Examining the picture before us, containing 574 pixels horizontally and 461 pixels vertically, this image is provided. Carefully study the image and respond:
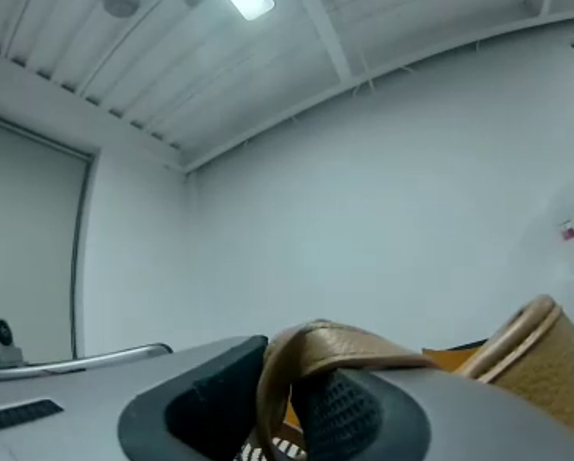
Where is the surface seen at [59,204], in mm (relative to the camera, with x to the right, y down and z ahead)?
(-2001, -204, 1601)

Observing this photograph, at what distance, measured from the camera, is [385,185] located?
1793 millimetres

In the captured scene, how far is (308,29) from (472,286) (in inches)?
88.73

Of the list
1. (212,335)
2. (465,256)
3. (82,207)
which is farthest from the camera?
(212,335)

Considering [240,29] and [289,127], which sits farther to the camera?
[289,127]

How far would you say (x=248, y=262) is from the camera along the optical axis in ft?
7.31

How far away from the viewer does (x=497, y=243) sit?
4.444ft

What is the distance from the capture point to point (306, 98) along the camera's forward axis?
201.7 cm

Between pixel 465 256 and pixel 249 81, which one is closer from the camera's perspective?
pixel 465 256

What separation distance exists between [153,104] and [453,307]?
3.00m

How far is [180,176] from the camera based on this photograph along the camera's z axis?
103.57 inches

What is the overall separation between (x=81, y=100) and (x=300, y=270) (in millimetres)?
2559

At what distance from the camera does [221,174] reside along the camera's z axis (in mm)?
2610

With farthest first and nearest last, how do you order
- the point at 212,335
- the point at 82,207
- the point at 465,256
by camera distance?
the point at 212,335, the point at 82,207, the point at 465,256

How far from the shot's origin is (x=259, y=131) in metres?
2.31

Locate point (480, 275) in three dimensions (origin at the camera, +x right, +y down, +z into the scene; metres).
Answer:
(1.308, 0.317, 1.378)

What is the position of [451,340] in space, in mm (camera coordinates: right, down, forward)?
(1113, 749, 1382)

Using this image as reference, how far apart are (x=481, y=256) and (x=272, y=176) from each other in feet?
6.14

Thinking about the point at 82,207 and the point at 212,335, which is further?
the point at 212,335

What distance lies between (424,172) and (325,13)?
137.0 centimetres

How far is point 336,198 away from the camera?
6.424 feet

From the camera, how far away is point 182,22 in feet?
4.24

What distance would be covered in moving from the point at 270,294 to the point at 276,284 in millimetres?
103
